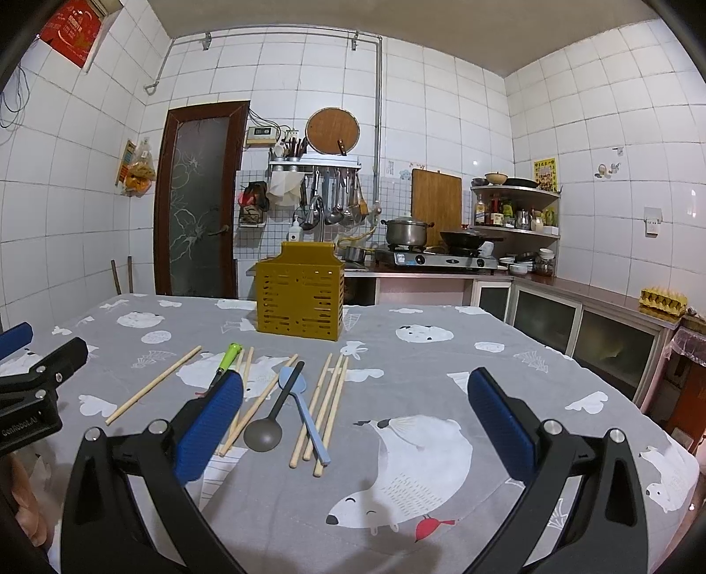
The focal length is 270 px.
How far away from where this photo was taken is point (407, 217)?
152.0 cm

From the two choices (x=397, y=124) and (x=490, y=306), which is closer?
(x=490, y=306)

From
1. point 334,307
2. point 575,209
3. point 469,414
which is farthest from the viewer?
point 575,209

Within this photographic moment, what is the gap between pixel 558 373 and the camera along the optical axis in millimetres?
312

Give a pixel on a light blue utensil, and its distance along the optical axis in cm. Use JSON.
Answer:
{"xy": [305, 409], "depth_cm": 25.3}

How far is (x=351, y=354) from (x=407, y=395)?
133 mm

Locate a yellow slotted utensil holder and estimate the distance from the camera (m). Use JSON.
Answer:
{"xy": [301, 302], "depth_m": 0.460}

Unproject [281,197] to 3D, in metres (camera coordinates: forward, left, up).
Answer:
(1.504, 0.427, 0.545)

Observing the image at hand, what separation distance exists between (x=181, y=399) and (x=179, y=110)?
208.2 centimetres

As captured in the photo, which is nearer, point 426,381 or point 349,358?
point 426,381

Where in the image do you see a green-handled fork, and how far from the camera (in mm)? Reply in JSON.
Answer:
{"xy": [230, 358], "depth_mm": 351}

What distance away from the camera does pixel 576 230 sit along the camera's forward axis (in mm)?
1440

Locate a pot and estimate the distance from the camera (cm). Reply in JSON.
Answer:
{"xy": [406, 232], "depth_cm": 148.3}

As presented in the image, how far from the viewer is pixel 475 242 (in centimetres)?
155.3

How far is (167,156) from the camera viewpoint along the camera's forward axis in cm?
140.6

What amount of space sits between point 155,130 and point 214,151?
56.9cm

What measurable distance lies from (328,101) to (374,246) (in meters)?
1.108

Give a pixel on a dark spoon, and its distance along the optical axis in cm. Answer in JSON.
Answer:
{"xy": [272, 417], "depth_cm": 24.0}

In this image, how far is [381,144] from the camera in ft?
5.639

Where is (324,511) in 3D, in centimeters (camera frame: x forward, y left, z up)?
(14.1, 2.1, -15.4)

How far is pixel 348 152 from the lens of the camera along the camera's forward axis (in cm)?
167.5

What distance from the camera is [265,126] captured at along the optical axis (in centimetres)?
150.2
